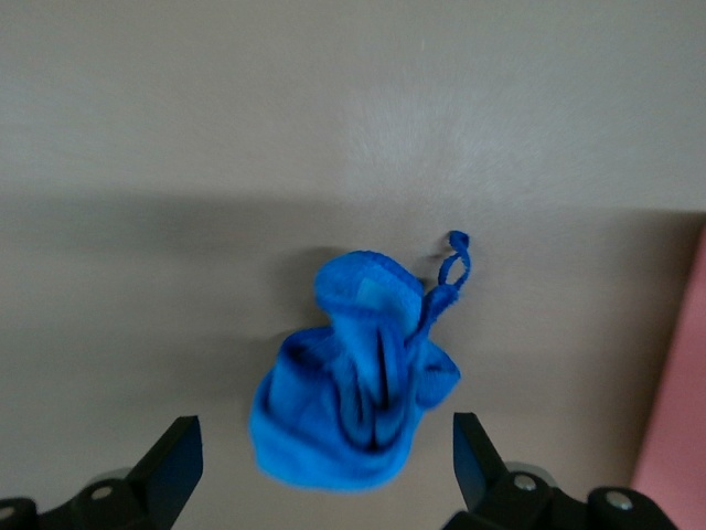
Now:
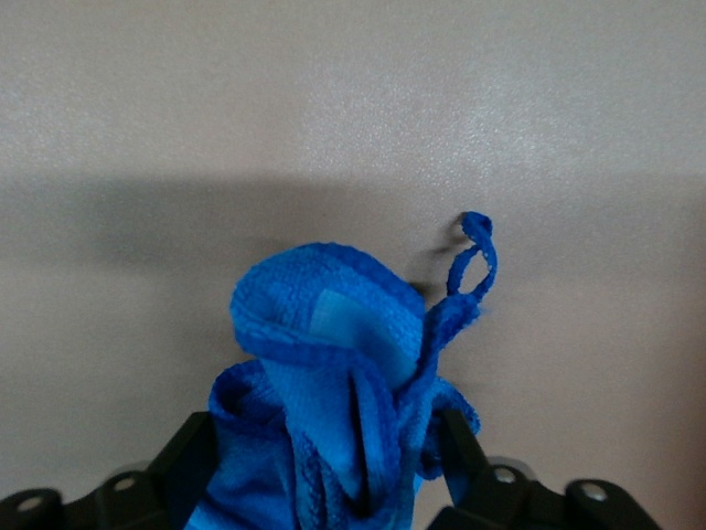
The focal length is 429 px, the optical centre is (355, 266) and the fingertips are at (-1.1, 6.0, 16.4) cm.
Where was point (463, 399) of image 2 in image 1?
[449, 358]
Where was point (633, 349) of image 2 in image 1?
[569, 327]
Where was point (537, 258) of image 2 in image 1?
[501, 262]
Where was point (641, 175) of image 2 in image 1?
[572, 207]
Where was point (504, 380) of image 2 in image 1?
[477, 345]
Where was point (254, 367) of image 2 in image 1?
[308, 334]
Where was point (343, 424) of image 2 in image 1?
[374, 358]
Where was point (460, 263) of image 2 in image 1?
[446, 264]
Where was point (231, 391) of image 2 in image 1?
[294, 349]
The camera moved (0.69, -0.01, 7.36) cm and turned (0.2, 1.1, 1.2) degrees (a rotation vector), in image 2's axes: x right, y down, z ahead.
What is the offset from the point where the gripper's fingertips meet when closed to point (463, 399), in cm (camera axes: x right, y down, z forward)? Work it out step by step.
In image 1: (449, 358)
Lens distortion: small
Without the rotation = (449, 358) rotated by (-0.2, -1.1, -1.2) degrees = (442, 357)
Shift in y = 357 - 399 = -42 px
Pixels from centre = 357 - 266 = 91 px
Depth = (focal length × move down - pixels from centre × move ahead) / shift = (429 × (-0.01) - 91 × 7.36) / (-42) = (-4.29 - 669.76) / (-42) = -674.05 / (-42) = 16.0 cm
Right of the camera = (x - centre x) × depth / focal length = (463 - 355) × 16.0 / 429 = 4.0 cm
Down from the camera = (y - centre y) × depth / focal length = (399 - 266) × 16.0 / 429 = 5.0 cm
From the fingertips = (right, down, depth) - fingertips = (4.0, 5.0, 16.0) - (-1.1, 6.0, 16.4) = (5.1, -1.0, -0.4) cm
Between the fingers? no
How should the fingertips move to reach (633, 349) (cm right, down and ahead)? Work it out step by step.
In image 1: (569, 327)
Lens distortion: small
Without the rotation = (569, 327) rotated by (-0.2, -1.1, -1.2) degrees = (560, 324)
Shift in x = 560 - 633 = -73 px
Pixels from centre = 560 - 355 = 205 px
Depth = (focal length × move right - pixels from centre × move ahead) / shift = (429 × 0.69 - 205 × 7.36) / (-73) = (296.01 - 1508.8) / (-73) = -1212.79 / (-73) = 16.6 cm
Right of the camera = (x - centre x) × depth / focal length = (633 - 355) × 16.6 / 429 = 10.8 cm
Down from the camera = (y - centre y) × depth / focal length = (349 - 266) × 16.6 / 429 = 3.2 cm
From the fingertips = (right, down, depth) - fingertips = (10.8, 3.2, 16.6) - (-1.1, 6.0, 16.4) = (11.9, -2.8, 0.2) cm
Between the fingers? no
